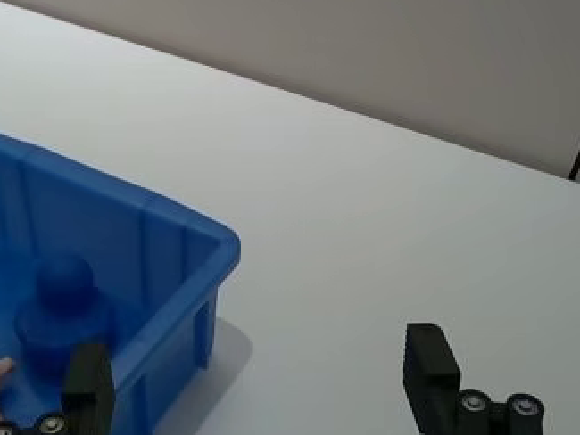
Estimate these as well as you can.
Query: Camera-to-pixel x=484, y=36 range? [centimeters] Just the number.
Result: 47.4
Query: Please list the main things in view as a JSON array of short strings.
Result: ["blue bin", "rounded blue object", "white table", "grey wall", "black gripper jaws"]
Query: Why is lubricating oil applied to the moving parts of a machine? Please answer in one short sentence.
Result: It reduces friction and wear between the parts.
Query: The spot at x=65, y=309 and pixel x=479, y=77: how much farther off is the second one? [centimeters] Just the number.
Result: 16.8
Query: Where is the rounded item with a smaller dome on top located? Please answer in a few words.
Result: Inside the blue bin
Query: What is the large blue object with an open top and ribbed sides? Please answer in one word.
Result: Bin
